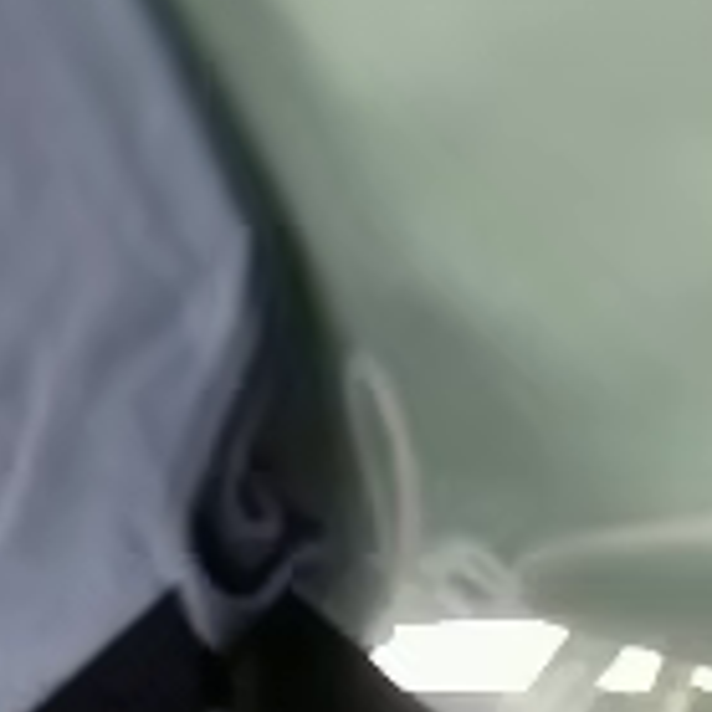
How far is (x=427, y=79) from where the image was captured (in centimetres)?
12.5

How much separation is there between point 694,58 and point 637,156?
11 mm

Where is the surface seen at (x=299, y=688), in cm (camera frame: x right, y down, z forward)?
(-0.7, 4.1, 14.3)

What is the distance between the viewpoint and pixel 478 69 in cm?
12.1

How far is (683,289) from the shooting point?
4.82 inches

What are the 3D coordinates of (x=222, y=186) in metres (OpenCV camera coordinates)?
(-0.018, -0.023, 0.155)

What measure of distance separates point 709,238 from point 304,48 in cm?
4.8

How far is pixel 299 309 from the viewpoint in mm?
160

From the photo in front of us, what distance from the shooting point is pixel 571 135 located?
11.9 centimetres

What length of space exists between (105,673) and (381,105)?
0.077 meters

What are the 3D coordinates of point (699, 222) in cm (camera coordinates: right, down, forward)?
(3.2, -1.3, 11.7)

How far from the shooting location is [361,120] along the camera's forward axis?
13.4 cm

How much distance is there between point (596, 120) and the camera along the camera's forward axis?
0.117m

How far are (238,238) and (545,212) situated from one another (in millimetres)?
47

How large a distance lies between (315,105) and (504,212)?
26mm

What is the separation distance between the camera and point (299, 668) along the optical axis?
149 mm

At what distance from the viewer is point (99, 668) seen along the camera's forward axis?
146mm
